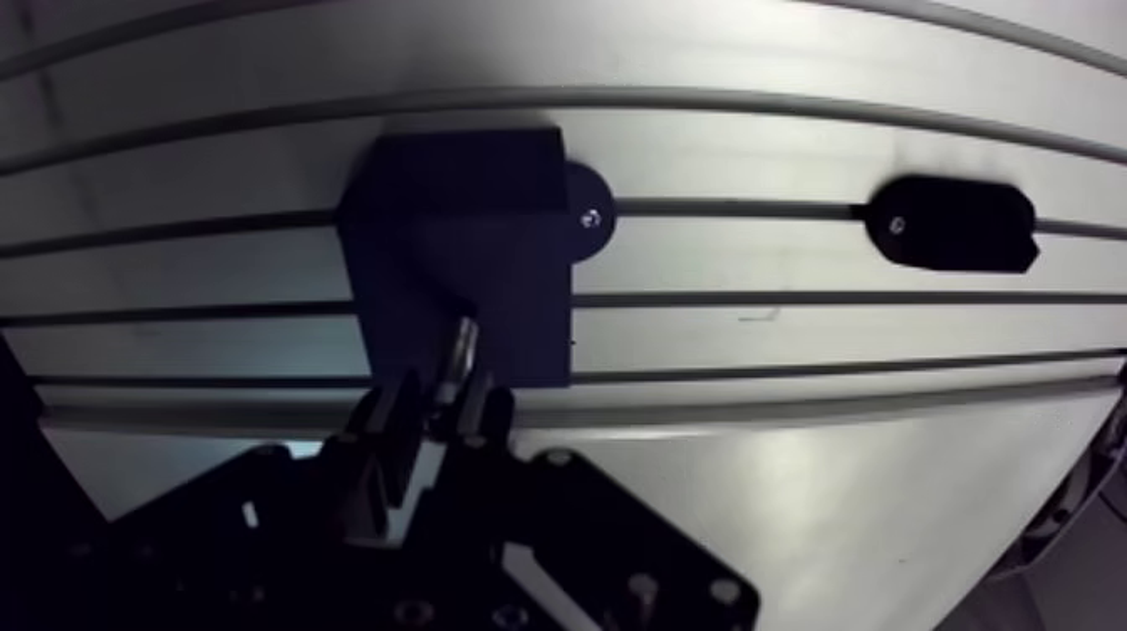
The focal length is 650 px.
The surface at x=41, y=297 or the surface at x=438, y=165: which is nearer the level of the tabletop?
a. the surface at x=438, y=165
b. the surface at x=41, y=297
b
